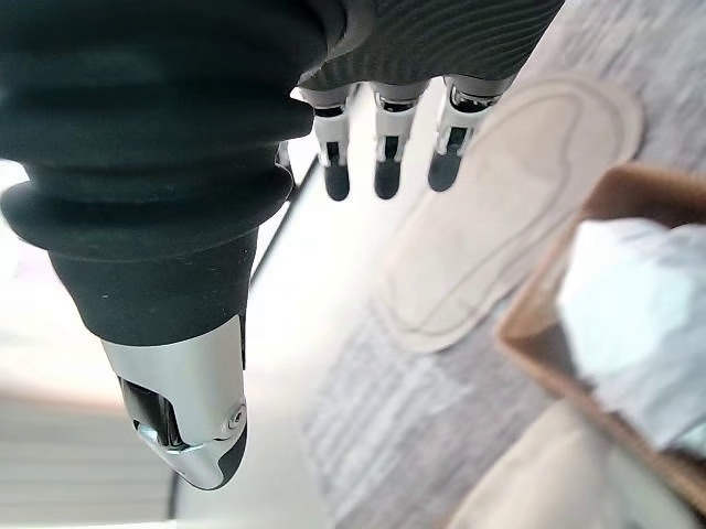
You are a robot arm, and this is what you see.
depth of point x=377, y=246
Its depth is about 1121 millimetres.
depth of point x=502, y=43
Its depth is about 90 millimetres.
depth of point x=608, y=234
Its depth is about 391 millimetres.
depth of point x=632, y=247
Its depth is about 362 millimetres.
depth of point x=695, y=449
Its depth is about 345 millimetres.
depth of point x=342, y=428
Its depth is about 1020 millimetres.
